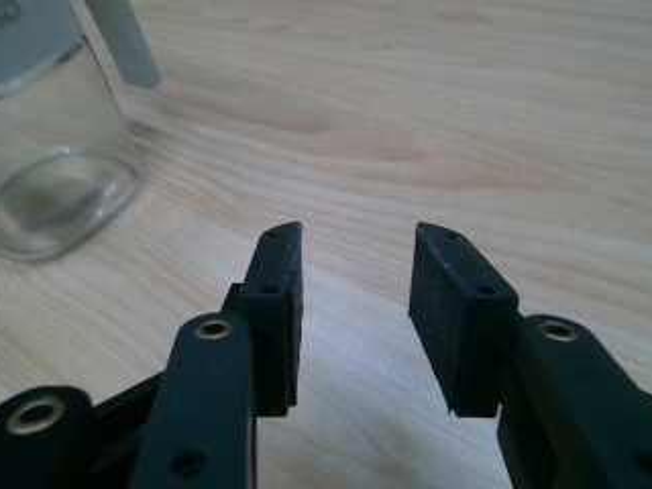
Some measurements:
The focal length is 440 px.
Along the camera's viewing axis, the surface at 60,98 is 17 centimeters out.
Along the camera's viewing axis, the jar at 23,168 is 18 centimeters out.
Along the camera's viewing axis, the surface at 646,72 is 25 centimeters out.
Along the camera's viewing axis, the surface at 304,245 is 18 centimeters out.
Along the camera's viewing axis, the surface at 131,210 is 20 centimeters out.
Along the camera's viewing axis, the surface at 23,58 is 15 centimeters out.
